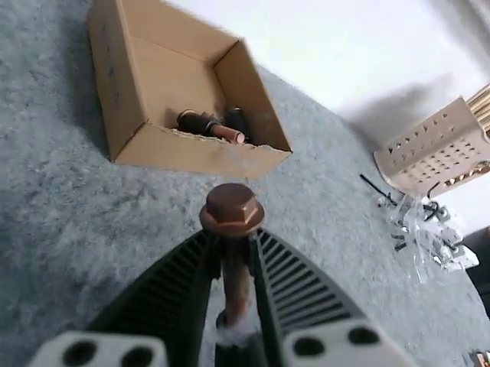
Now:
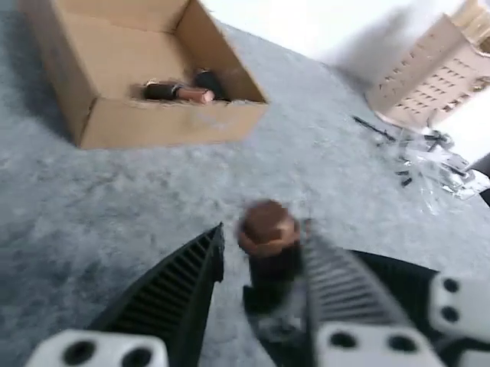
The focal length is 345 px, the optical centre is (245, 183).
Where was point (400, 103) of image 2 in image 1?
[406, 170]
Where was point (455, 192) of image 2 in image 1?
[443, 264]
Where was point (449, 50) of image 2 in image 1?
[460, 131]
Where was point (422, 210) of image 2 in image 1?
[410, 276]
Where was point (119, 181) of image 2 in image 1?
[144, 200]
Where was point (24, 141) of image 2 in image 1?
[67, 148]
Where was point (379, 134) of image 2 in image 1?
[382, 196]
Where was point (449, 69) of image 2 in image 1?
[457, 149]
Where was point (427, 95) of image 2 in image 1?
[432, 168]
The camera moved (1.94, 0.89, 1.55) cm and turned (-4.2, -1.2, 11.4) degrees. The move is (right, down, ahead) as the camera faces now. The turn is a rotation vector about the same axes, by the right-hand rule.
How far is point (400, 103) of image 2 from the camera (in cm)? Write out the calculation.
In image 1: (406, 170)
Lens distortion: small
With the camera's turn undone = (406, 170) rotated by (4.2, 1.2, -11.4) degrees = (408, 111)
Shift in x = 408 - 400 = 8 px, too small to triangulate
Estimated depth: about 53.1 cm
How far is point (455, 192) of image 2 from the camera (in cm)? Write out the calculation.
In image 1: (443, 264)
Lens distortion: small
With the camera's turn undone = (443, 264) rotated by (4.2, 1.2, -11.4) degrees = (460, 197)
Shift in x = 460 - 455 = 5 px, too small to triangulate
Estimated depth: about 52.1 cm
